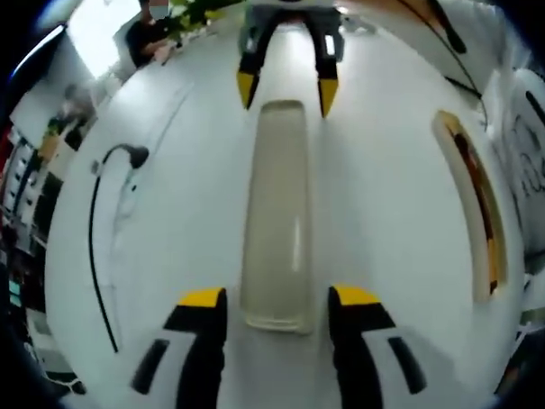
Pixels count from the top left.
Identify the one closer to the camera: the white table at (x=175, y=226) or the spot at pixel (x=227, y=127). The white table at (x=175, y=226)
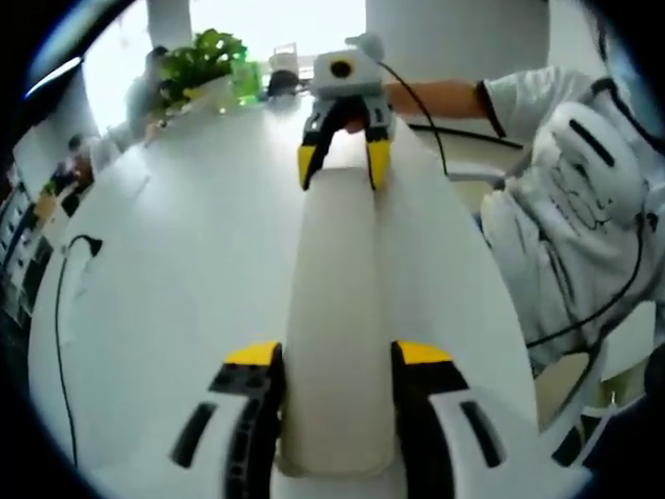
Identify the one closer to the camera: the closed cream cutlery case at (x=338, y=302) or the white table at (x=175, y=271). The closed cream cutlery case
